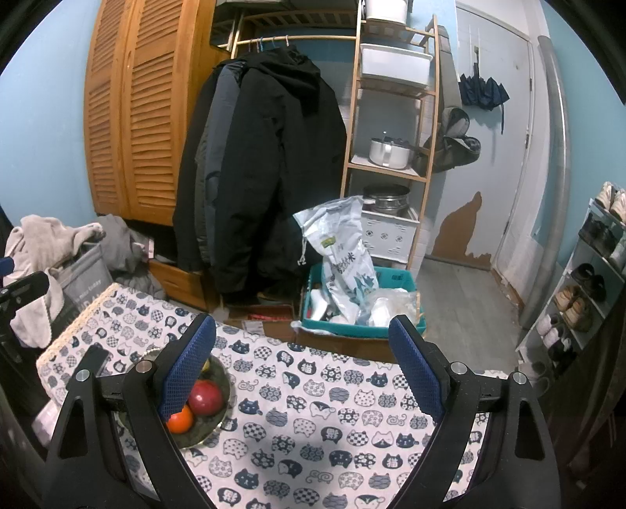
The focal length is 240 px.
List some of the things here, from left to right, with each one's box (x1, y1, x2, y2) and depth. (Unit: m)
orange fruit: [166, 404, 194, 434], 0.291 m
red apple: [188, 380, 224, 416], 0.333 m
black jacket: [213, 46, 346, 293], 0.623 m
white plastic rice bag: [294, 196, 379, 325], 0.655 m
teal plastic bin: [301, 264, 426, 338], 0.812 m
white plastic basket: [362, 207, 419, 264], 0.802 m
white cooking pot: [369, 138, 413, 170], 0.737 m

